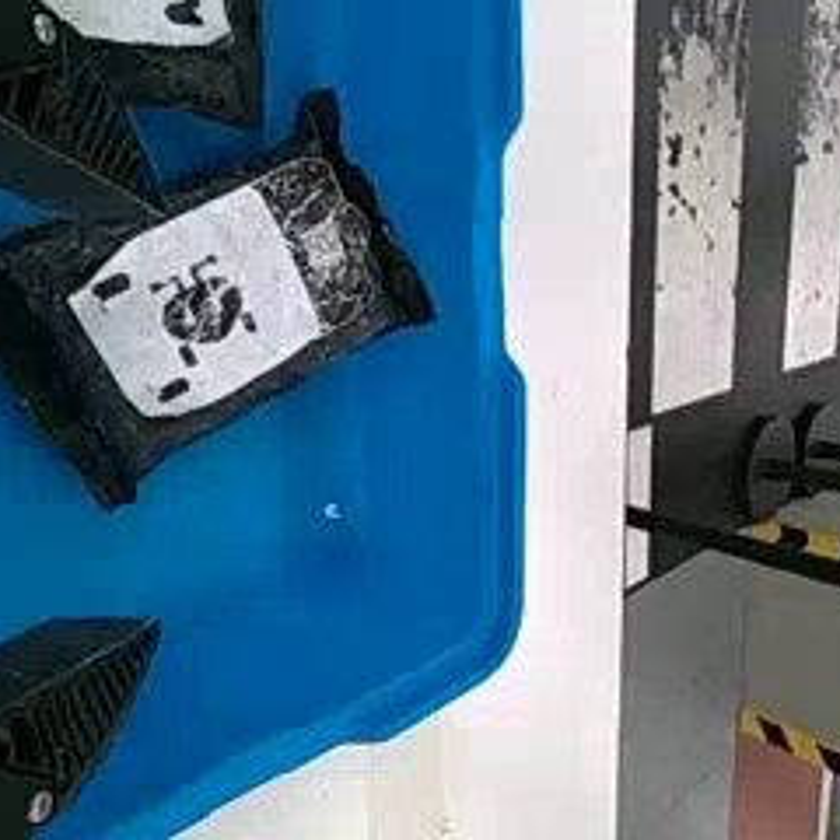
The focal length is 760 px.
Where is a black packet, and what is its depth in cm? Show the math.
Pixel: (148, 323)
Edge pixels: (16, 388), (380, 216)
Span in the image = √((380 − 16)² + (388 − 216)²) = 403 px
Real span ≈ 12.9 cm
Depth = focal length × real span ÷ span in the image = 760 × 12.9 ÷ 403 = 24.3 cm
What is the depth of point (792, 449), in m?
2.380
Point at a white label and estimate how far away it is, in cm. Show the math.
Pixel: (197, 313)
Edge pixels: (107, 361), (290, 252)
Span in the image = √((290 − 107)² + (361 − 252)²) = 213 px
Real span ≈ 6.7 cm
Depth = focal length × real span ÷ span in the image = 760 × 6.7 ÷ 213 = 23.9 cm
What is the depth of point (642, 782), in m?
2.135
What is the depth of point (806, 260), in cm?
234.9
